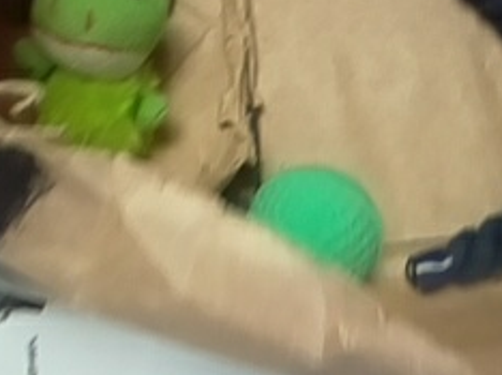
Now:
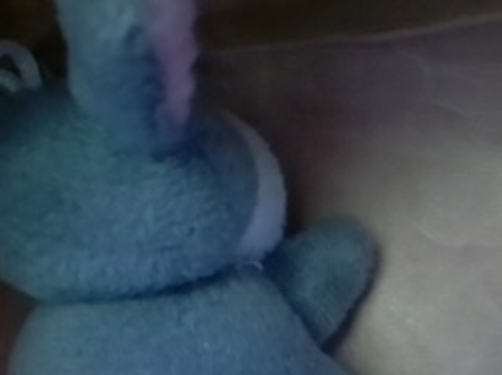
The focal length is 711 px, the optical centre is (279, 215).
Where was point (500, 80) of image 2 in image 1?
out of view
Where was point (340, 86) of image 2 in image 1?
out of view
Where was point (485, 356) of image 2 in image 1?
out of view
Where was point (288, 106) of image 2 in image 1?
out of view
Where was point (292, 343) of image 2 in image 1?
out of view
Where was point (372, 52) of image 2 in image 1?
out of view
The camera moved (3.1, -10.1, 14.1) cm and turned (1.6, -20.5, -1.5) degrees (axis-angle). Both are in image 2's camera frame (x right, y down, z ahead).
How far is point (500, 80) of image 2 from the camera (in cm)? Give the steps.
Same point in image 1: out of view, so can't triangulate
Depth ≈ 9.2 cm
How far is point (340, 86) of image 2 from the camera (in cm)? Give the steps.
Same point in image 1: out of view, so can't triangulate
Depth ≈ 10.0 cm
